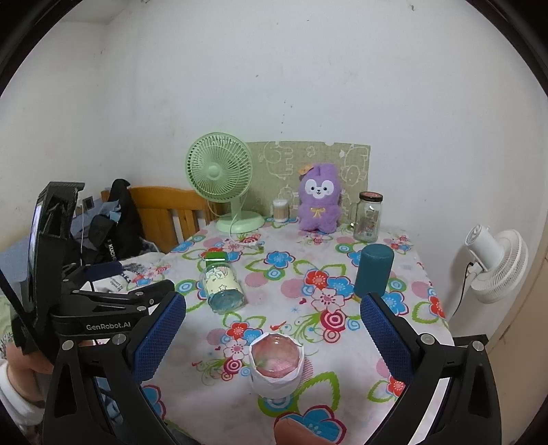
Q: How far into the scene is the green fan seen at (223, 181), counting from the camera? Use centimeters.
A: The depth is 58.1 centimeters.
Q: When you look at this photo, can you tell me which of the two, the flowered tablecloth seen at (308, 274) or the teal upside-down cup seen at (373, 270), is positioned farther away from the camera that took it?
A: The flowered tablecloth, I'd say.
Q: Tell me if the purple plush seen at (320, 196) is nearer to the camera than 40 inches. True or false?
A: true
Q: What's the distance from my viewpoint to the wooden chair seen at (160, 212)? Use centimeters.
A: Its depth is about 94.8 centimeters.
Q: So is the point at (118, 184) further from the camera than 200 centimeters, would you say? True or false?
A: false
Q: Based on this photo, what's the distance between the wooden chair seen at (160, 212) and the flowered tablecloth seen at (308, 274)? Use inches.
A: Estimated: 32.5 inches.
